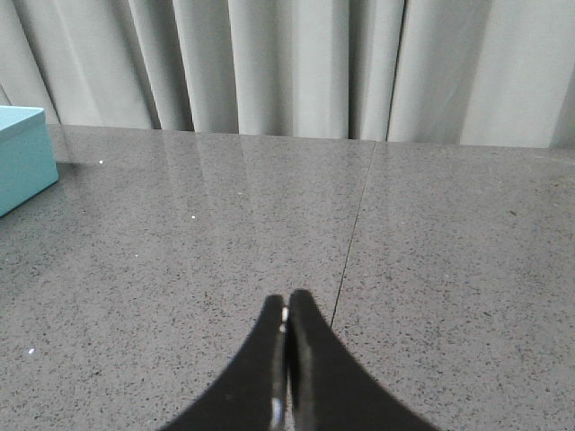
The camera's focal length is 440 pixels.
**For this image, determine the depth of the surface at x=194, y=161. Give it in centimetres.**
65.3

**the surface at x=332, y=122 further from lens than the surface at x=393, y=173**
Yes

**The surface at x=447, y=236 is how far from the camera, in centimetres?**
46.1

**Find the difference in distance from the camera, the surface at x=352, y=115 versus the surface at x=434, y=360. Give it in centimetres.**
36.6

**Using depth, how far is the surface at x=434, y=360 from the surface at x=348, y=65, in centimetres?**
45.5

